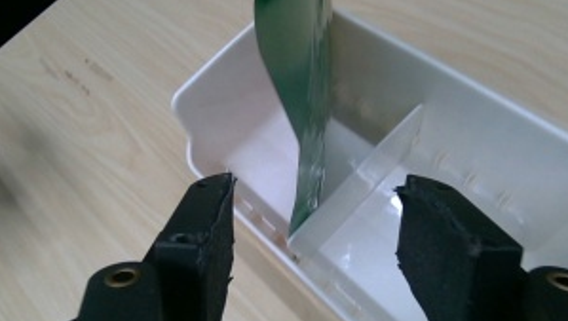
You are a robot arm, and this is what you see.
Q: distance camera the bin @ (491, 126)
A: 0.245 meters
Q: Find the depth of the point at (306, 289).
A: 0.290 meters
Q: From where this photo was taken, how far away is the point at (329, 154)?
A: 0.335 meters
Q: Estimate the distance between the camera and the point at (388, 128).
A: 0.317 meters
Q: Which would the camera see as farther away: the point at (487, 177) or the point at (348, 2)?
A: the point at (348, 2)
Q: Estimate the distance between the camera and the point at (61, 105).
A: 0.420 meters
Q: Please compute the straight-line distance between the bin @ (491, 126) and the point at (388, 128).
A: 0.084 meters
